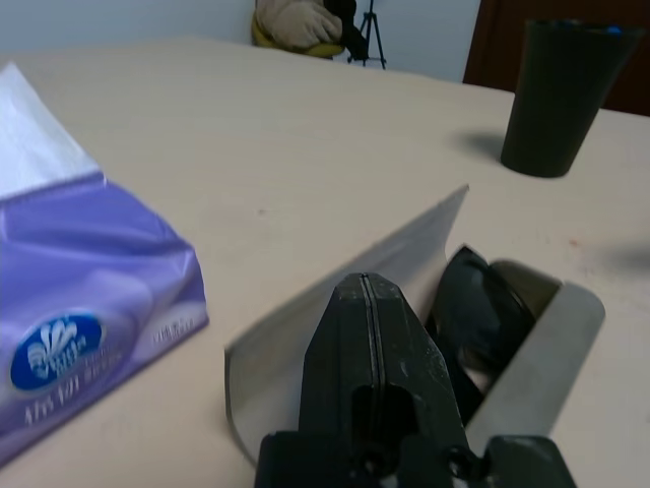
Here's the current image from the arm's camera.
Operator: For this photo, is point (134, 71) or point (380, 468) closer to the camera?
Robot: Point (380, 468) is in front.
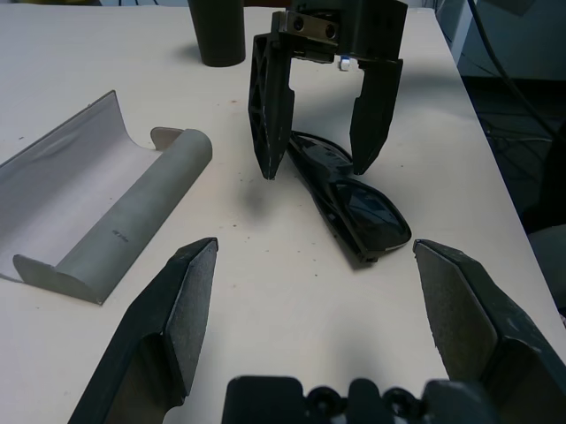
Operator: For this photo, is point (546, 44) or point (410, 236) closer to the camera?
Robot: Point (410, 236) is in front.
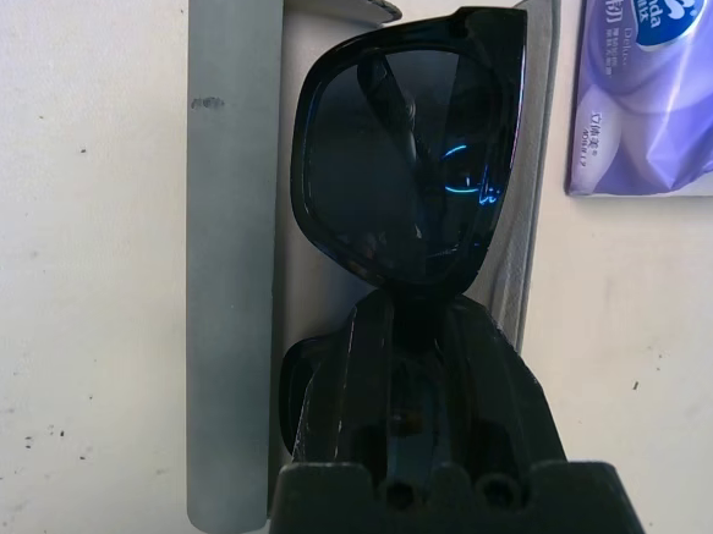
Operator: For this photo, is point (55, 412) or point (574, 60) closer to the camera?
Robot: Point (55, 412) is in front.
